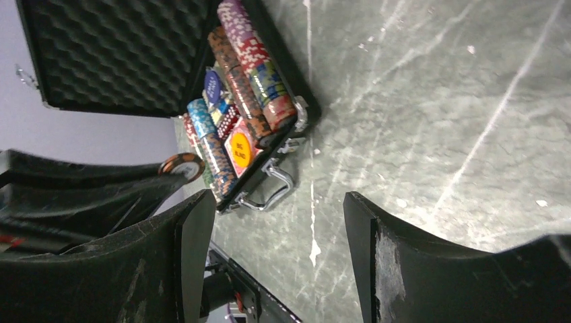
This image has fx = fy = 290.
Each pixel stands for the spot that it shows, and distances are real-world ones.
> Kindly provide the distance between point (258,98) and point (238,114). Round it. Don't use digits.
ten centimetres
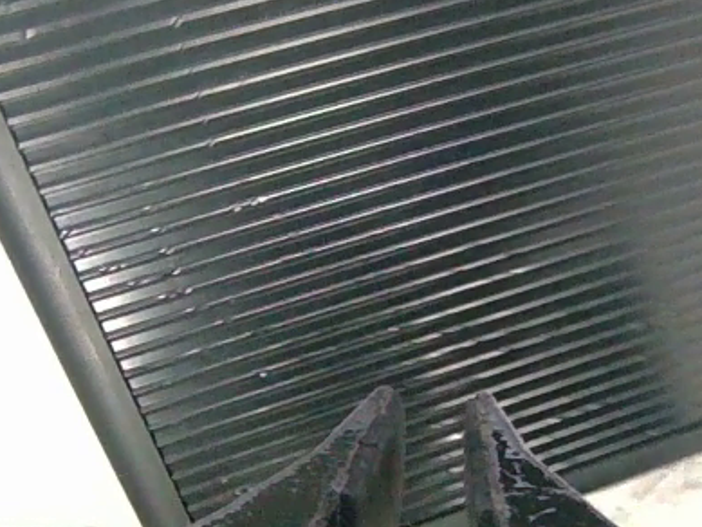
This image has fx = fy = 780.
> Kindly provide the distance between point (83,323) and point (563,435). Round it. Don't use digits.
fifteen centimetres
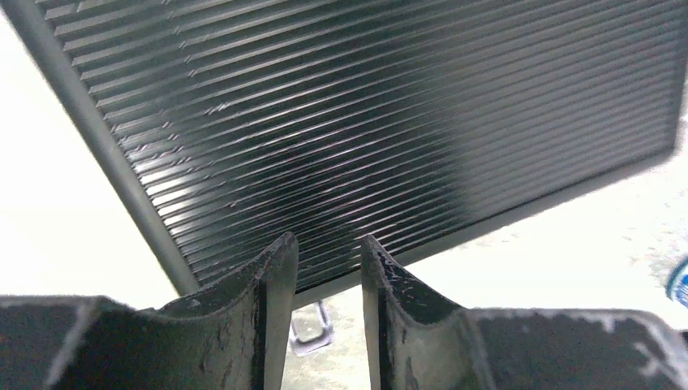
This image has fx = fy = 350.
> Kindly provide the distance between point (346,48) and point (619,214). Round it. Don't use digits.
thirty centimetres
